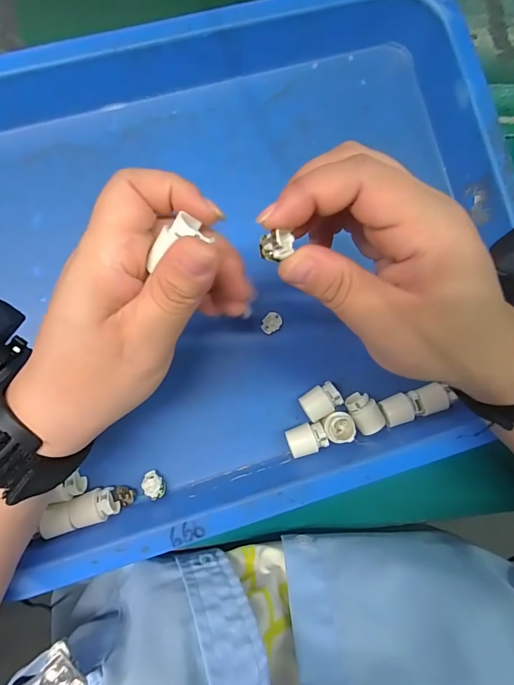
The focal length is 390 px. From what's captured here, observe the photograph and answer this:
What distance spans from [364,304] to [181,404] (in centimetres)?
17.1

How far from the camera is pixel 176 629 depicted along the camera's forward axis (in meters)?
0.194

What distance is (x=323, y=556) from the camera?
9.30 inches

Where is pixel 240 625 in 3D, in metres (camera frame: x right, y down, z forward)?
(-0.008, 0.143, 0.196)

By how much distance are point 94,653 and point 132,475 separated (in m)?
0.098

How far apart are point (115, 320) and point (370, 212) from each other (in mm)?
104

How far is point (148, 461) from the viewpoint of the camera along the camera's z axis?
27.6 centimetres

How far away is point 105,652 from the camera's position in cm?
20.8

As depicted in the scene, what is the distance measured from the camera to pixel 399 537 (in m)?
0.264

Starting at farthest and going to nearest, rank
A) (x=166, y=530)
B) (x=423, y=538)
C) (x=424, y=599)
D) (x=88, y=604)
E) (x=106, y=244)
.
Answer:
1. (x=88, y=604)
2. (x=423, y=538)
3. (x=166, y=530)
4. (x=424, y=599)
5. (x=106, y=244)

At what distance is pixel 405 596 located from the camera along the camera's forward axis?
0.204 metres

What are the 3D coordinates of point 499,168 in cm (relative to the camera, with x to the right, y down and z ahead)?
(17.5, -12.6, 28.0)

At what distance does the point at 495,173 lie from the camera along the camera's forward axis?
28.0 centimetres

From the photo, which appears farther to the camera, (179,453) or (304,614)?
(179,453)

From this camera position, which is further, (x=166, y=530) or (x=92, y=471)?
(x=92, y=471)

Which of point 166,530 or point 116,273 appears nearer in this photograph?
point 116,273

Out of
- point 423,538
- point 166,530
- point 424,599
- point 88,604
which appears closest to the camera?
point 424,599

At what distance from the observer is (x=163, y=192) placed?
158 millimetres

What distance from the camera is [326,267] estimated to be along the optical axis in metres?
0.157

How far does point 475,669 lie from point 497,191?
286 millimetres

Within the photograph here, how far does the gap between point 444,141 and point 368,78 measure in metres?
0.081

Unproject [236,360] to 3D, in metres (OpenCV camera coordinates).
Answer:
(-0.015, 0.013, 0.289)

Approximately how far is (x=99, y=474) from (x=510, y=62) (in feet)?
1.594
